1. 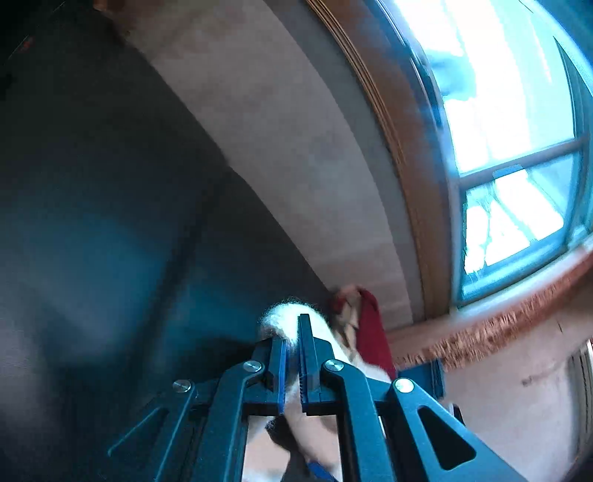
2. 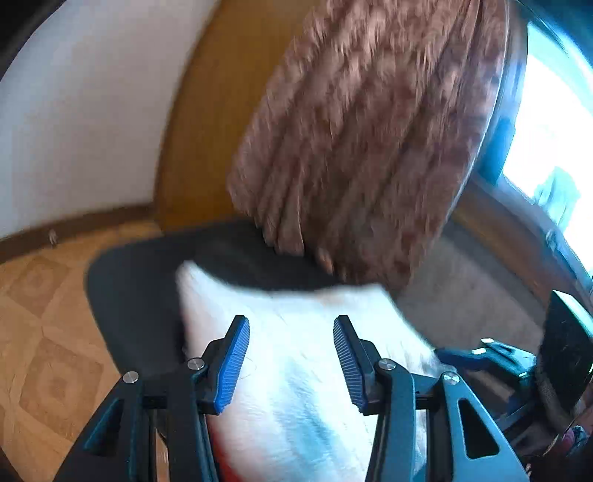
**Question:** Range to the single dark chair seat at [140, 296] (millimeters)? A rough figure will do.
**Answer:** 341 millimeters

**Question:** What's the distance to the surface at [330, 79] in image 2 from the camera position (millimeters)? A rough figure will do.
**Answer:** 421 millimeters

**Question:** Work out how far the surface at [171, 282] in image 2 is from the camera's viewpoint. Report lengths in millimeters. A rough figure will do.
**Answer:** 398 millimeters

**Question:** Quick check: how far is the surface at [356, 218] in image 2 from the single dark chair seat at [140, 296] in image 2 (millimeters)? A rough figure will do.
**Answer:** 521 millimeters

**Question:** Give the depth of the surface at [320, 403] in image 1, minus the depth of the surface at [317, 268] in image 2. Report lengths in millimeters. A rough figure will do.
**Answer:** -595 millimeters

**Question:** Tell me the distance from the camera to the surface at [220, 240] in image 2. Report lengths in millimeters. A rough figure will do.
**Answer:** 582 millimeters

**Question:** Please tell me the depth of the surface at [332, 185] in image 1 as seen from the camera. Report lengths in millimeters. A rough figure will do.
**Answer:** 503 millimeters

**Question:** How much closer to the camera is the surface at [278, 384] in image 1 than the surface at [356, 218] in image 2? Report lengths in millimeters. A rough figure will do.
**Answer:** 499 millimeters

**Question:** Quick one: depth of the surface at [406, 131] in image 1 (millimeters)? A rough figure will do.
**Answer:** 411 millimeters

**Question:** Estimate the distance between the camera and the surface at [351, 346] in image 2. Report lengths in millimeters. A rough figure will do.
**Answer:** 90 millimeters

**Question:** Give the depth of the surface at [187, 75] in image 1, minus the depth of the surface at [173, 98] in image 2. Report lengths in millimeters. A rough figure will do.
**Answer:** -806 millimeters

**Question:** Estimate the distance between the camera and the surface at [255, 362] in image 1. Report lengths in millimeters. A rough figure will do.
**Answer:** 81 millimeters

